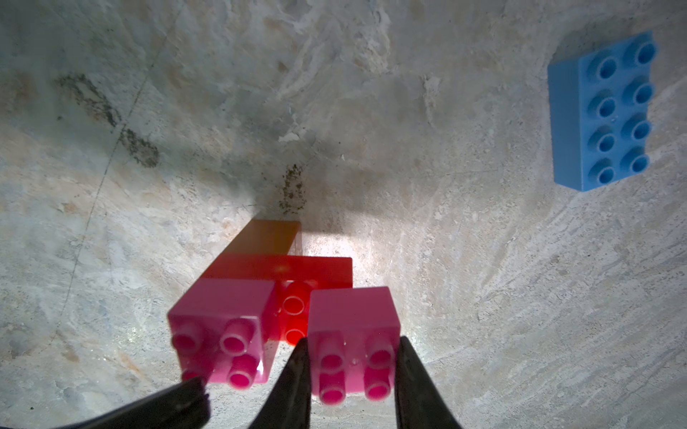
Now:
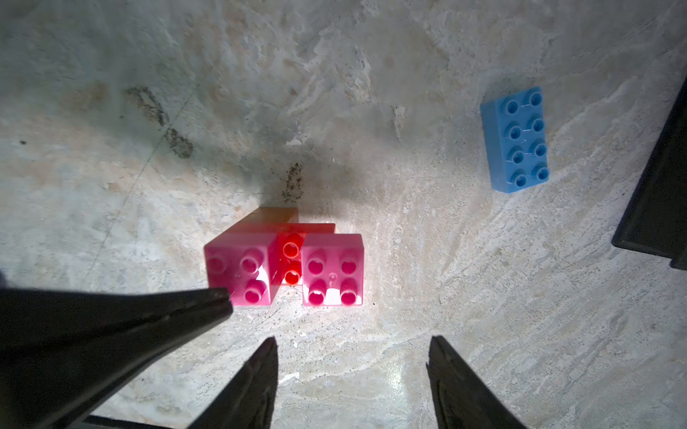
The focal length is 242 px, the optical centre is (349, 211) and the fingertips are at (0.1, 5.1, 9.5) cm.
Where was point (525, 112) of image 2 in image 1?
[625, 75]
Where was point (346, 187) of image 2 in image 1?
[361, 192]
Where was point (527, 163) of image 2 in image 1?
[616, 150]
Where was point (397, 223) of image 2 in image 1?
[427, 232]
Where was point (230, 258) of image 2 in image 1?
[207, 331]
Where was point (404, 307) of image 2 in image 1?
[435, 326]
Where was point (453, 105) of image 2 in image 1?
[508, 69]
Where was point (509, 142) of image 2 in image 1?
[595, 121]
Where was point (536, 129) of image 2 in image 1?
[638, 100]
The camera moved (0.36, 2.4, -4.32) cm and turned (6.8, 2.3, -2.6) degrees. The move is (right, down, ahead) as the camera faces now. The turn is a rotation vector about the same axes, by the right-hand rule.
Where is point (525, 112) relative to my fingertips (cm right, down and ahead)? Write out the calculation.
In image 1: (625, 75)
Lens distortion: small
Without the rotation = (625, 75) rotated by (-6.8, -2.3, 2.6) degrees = (595, 126)
Shift in x = 595 - 525 = 70 px
Pixels from centre = 595 - 349 = 246 px
Depth = (focal length * move right - pixels from centre * move ahead) / shift = (242 * 0.36 - 246 * (-4.32)) / 70 = (87.12 - (-1062.72)) / 70 = 1149.84 / 70 = 16.4 cm
Right of the camera ~ 11.9 cm
Down from the camera ~ -6.3 cm
Offset = (right, down, depth) - fingertips = (11.9, -6.3, 16.4) - (0.1, 5.1, 9.5) = (11.8, -11.4, 6.9) cm
Would closing now pinch that exact spot? no
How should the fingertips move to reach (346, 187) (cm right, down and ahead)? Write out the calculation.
In image 1: (361, 192)
Lens distortion: small
Without the rotation = (361, 192) rotated by (-6.8, -2.3, 2.6) degrees = (351, 221)
Shift in y = 221 - 187 = 34 px
Pixels from centre = 221 - 211 = 10 px
Depth = (focal length * move down - pixels from centre * move ahead) / shift = (242 * 2.4 - 10 * (-4.32)) / 34 = (580.8 - (-43.2)) / 34 = 624 / 34 = 18.4 cm
Right of the camera = (x - centre x) * depth / focal length = (346 - 349) * 18.4 / 242 = -0.2 cm
Down from the camera = (y - centre y) * depth / focal length = (187 - 211) * 18.4 / 242 = -1.8 cm
Offset = (right, down, depth) - fingertips = (-0.2, -1.8, 18.4) - (0.1, 5.1, 9.5) = (-0.3, -6.9, 8.9) cm
Would closing now pinch that exact spot? no
